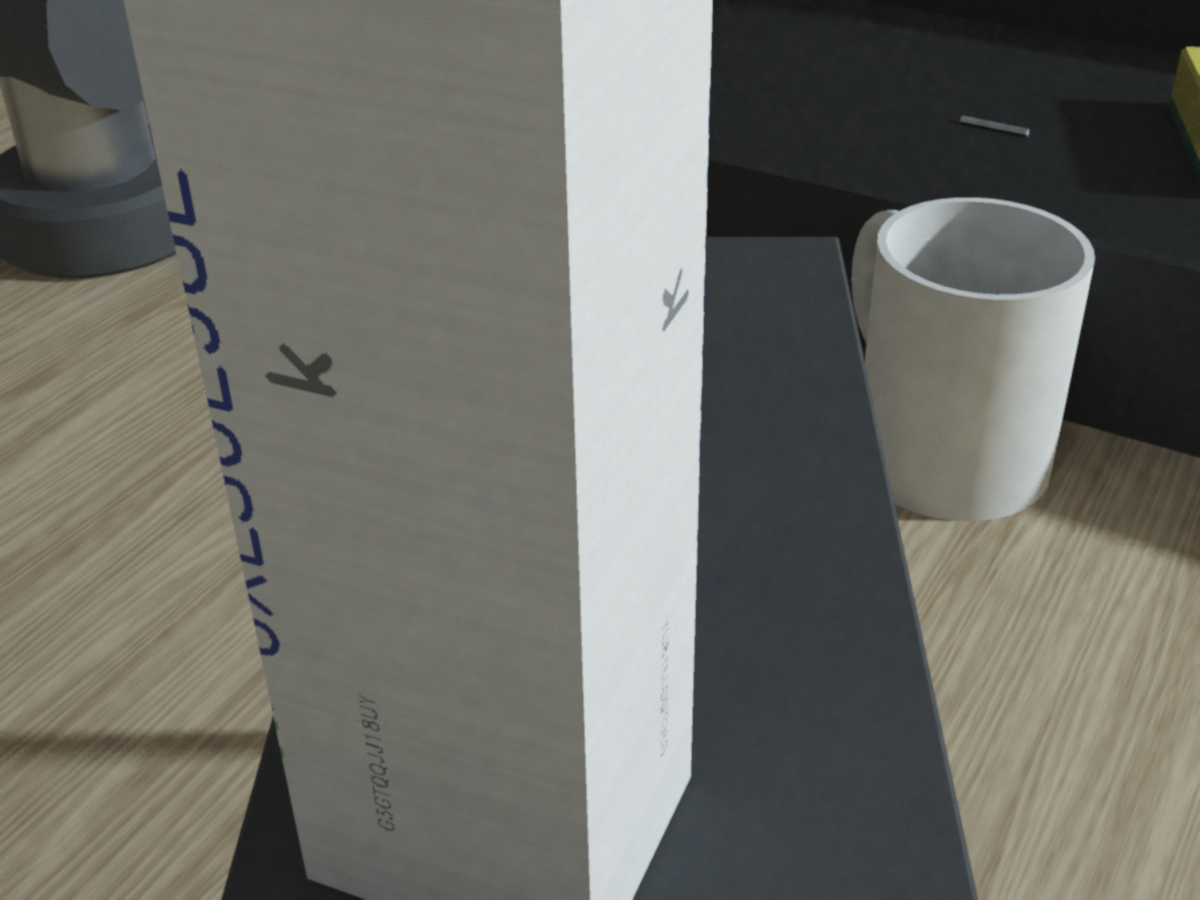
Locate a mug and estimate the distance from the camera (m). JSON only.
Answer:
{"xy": [969, 351], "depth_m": 0.485}

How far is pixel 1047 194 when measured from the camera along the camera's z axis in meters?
0.723

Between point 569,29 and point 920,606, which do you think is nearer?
point 569,29

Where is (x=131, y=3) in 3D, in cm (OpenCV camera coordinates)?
(-4.4, -4.2, 13.9)

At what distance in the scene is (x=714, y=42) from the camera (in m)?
0.891

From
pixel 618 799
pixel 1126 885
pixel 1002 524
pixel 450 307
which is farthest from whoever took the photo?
pixel 1002 524

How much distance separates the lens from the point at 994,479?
515 millimetres

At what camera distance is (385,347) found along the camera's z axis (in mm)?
151

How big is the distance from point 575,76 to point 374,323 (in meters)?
0.036

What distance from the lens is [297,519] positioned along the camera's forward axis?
0.171 meters

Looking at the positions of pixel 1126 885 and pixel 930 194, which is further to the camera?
pixel 930 194

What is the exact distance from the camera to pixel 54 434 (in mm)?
578

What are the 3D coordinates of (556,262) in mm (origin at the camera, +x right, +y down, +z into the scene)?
(-4, -17, 137)

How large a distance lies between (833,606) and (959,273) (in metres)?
0.311

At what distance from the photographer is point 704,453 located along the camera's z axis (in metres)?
0.299

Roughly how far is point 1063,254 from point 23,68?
42.9 centimetres

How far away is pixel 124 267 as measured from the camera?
2.217 feet

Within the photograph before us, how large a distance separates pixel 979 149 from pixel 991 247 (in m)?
0.249
